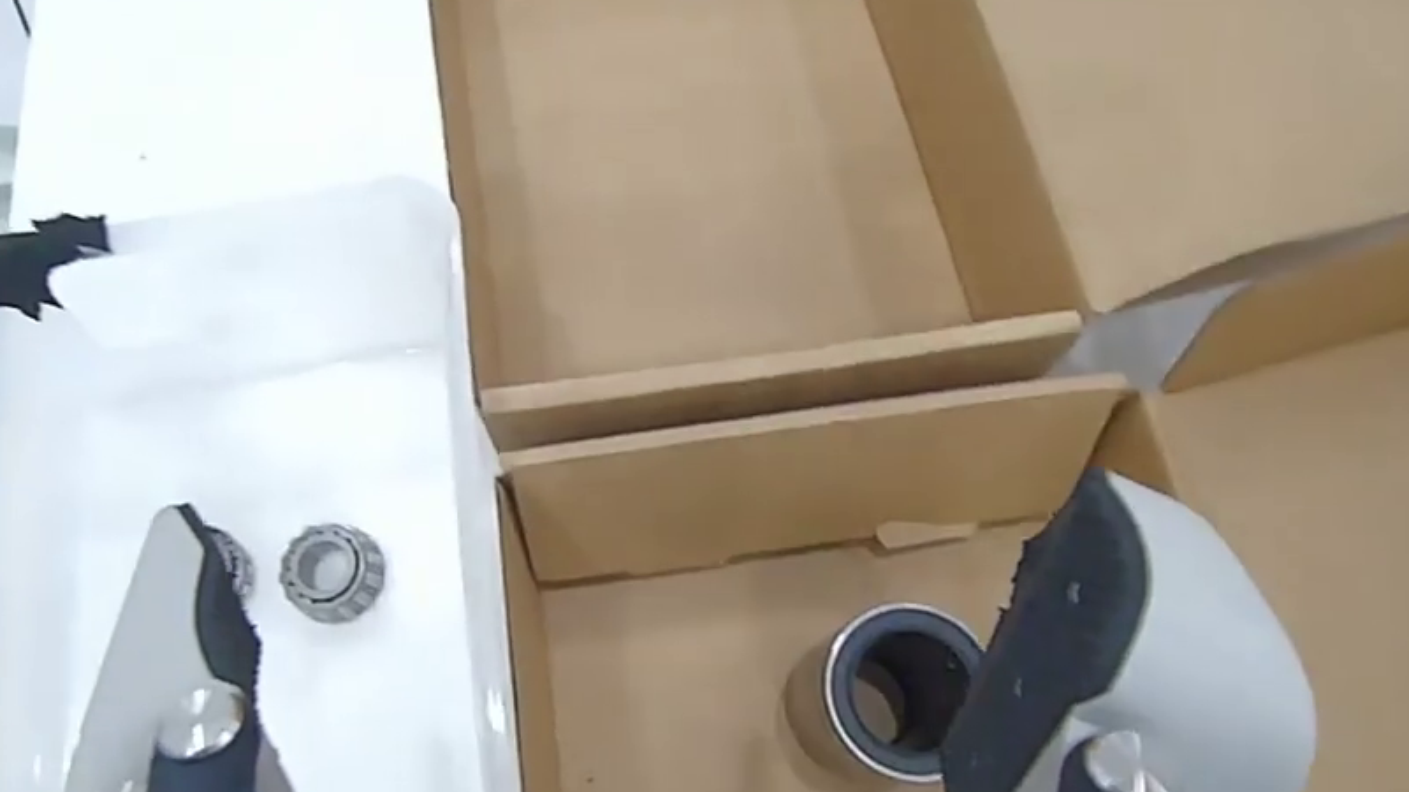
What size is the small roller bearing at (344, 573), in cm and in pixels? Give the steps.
Physical span ≈ 3.8 cm
Endpoints: (280, 573), (384, 573)
Span in pixels = 384 - 280 = 104 px
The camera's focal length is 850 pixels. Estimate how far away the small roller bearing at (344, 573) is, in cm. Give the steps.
Depth = focal length × physical span / span in pixels = 850 × 3.8 / 104 = 31.1 cm
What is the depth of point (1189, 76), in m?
0.286
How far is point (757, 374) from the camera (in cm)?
27.2
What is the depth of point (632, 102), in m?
0.391
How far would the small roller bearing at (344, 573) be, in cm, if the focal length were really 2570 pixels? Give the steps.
Depth = focal length × physical span / span in pixels = 2570 × 3.8 / 104 = 93.9 cm
